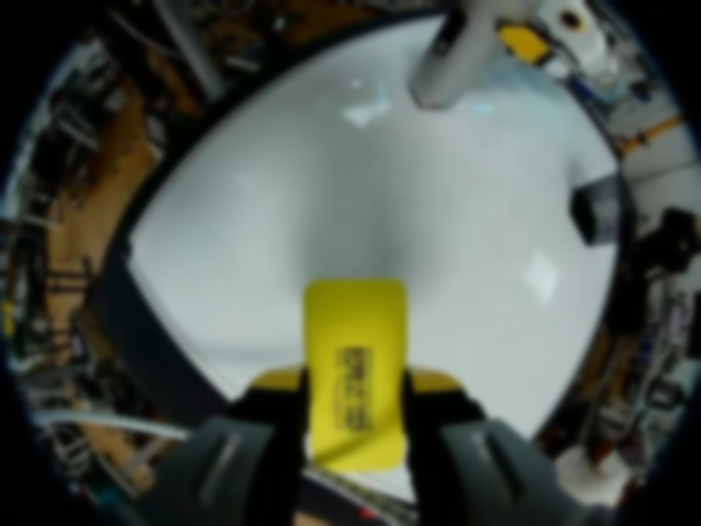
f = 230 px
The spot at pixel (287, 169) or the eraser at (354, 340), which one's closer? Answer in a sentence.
The nearer to the camera, of the eraser at (354, 340) and the spot at pixel (287, 169), is the eraser at (354, 340).
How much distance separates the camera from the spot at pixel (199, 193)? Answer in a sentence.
Measured from the camera, the spot at pixel (199, 193) is 188 mm away.
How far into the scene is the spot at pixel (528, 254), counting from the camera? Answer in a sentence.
The spot at pixel (528, 254) has a depth from the camera of 206 mm.
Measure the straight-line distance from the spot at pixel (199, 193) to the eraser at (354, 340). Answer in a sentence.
Measured in 3D, the distance from the spot at pixel (199, 193) to the eraser at (354, 340) is 213 mm.
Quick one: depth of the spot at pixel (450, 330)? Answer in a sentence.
Seen from the camera, the spot at pixel (450, 330) lies at a depth of 195 mm.
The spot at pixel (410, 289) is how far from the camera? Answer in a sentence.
In this image, the depth of the spot at pixel (410, 289) is roughly 196 mm.
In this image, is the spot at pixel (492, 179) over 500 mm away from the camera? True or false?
false
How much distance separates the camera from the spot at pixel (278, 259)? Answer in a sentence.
The spot at pixel (278, 259) has a depth from the camera of 190 mm.
